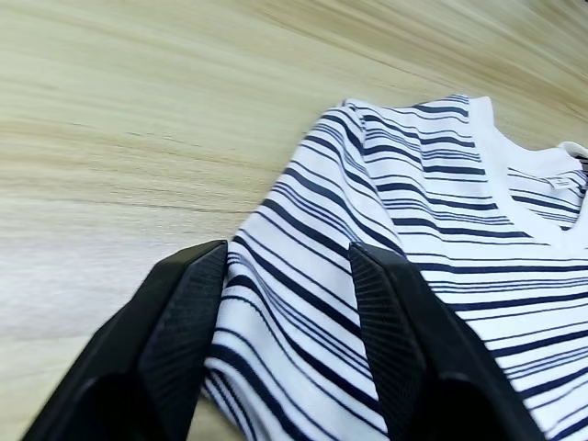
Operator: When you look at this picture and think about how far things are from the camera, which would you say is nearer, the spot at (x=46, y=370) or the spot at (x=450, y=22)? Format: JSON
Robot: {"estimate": "spot at (x=46, y=370)"}
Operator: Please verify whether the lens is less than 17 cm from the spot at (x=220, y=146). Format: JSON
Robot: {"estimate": true}
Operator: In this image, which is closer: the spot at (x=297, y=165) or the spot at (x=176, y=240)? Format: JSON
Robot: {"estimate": "spot at (x=176, y=240)"}
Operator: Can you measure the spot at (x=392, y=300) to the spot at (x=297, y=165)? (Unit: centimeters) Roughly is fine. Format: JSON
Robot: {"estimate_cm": 8}
